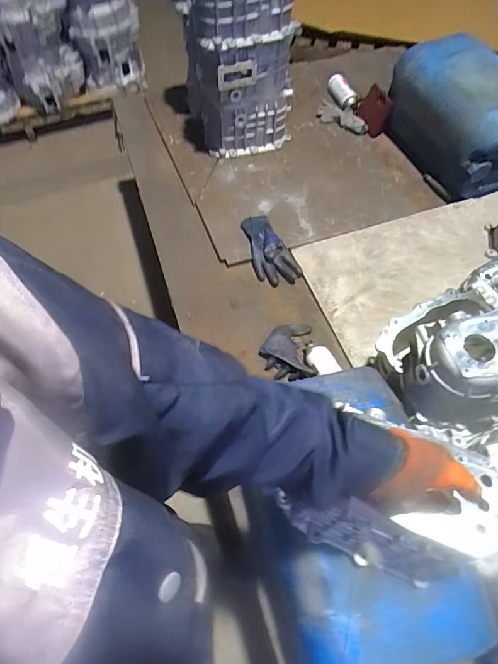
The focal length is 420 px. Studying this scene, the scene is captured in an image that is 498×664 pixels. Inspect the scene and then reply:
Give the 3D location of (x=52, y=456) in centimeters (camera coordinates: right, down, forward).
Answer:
(-7.8, 5.0, 16.0)

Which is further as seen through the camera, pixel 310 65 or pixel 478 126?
pixel 310 65

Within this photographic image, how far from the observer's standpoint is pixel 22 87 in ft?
7.706

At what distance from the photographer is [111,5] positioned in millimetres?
2070

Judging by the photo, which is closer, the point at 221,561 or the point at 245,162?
the point at 221,561

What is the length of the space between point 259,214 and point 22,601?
1.233m

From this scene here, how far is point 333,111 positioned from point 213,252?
672 mm

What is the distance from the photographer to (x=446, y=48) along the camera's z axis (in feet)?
3.870

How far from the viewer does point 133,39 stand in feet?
7.147

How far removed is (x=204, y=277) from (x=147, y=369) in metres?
1.005

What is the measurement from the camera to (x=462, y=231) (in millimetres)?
1231

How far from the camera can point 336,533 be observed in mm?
593

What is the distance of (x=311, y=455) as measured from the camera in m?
0.369

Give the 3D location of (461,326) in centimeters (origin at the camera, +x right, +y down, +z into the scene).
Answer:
(35.5, -0.7, 70.7)

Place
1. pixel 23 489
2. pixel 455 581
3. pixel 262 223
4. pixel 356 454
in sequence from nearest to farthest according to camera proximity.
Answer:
pixel 23 489, pixel 356 454, pixel 455 581, pixel 262 223

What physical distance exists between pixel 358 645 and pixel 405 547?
0.161m

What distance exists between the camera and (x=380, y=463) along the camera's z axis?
398mm

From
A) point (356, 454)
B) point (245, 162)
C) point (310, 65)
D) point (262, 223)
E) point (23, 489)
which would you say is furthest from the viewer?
point (310, 65)

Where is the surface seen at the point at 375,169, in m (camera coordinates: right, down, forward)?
(0.406, -0.516, 1.383)

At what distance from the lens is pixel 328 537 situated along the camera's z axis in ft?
1.958

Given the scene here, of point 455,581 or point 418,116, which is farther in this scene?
point 418,116

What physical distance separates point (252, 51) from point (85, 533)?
1324 mm

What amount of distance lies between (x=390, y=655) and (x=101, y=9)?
2695mm
